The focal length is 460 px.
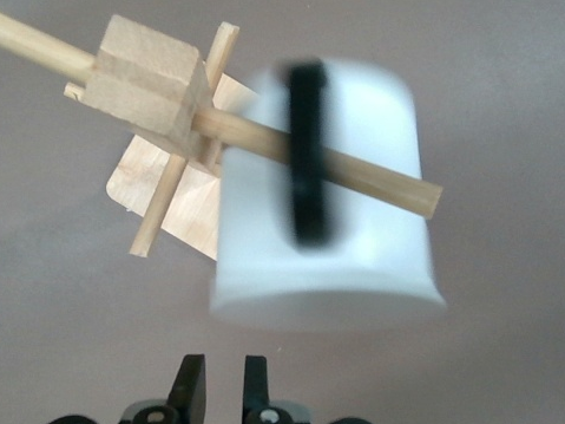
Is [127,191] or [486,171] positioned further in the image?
[486,171]

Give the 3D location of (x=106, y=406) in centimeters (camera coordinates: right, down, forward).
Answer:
(-18.1, 20.1, 45.3)

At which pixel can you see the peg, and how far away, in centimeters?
(379,180), 13.5 centimeters

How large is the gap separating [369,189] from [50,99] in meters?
0.41

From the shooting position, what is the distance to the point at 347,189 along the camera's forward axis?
0.502 feet

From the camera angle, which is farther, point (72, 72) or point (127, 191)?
point (127, 191)

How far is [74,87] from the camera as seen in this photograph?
0.474ft

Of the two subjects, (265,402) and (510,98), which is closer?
(265,402)

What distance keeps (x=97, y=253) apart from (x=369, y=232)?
1.192ft

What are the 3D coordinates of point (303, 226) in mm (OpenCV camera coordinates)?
(6, 4, 124)

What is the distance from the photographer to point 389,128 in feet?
0.57

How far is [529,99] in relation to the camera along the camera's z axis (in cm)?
48.3

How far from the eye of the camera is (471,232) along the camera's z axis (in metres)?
0.48

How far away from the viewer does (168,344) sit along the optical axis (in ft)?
1.50

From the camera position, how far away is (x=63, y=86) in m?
0.44

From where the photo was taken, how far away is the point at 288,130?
126mm

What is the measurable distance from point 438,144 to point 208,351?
0.32 metres

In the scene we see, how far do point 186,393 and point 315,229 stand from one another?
6.2cm
